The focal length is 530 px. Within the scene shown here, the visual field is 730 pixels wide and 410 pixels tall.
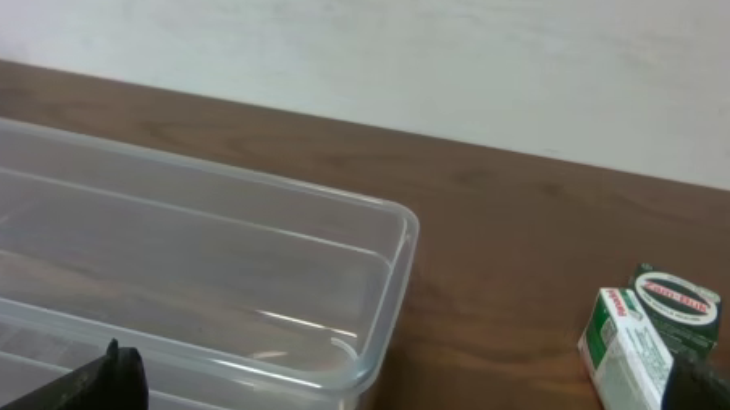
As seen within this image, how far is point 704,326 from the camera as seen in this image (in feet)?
1.091

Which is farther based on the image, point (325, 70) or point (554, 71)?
point (325, 70)

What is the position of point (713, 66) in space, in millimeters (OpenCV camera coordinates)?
(357, -142, 508)

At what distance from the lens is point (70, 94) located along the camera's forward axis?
601mm

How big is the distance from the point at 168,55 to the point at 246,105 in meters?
0.110

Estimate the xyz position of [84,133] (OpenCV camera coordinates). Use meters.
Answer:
(-0.270, -0.070, 0.526)

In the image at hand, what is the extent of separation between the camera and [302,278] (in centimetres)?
32.9

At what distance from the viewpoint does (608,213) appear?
503 mm

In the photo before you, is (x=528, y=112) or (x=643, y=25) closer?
(x=643, y=25)

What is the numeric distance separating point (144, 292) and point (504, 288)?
250 millimetres

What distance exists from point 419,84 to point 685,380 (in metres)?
0.528

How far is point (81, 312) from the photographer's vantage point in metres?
0.329

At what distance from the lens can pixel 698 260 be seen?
0.446m

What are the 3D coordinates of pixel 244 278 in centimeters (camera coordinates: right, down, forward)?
(-7.6, 4.7, 34.1)

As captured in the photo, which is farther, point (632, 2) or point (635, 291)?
point (632, 2)

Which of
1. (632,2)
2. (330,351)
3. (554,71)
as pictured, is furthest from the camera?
(554,71)

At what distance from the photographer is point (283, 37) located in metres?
0.593

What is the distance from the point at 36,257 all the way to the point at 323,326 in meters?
0.199

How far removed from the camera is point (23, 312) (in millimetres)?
215

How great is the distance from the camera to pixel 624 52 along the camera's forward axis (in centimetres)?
52.1

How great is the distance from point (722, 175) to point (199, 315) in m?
0.565

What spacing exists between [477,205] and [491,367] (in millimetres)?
196

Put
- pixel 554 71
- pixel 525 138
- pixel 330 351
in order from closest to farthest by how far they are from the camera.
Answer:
pixel 330 351
pixel 554 71
pixel 525 138
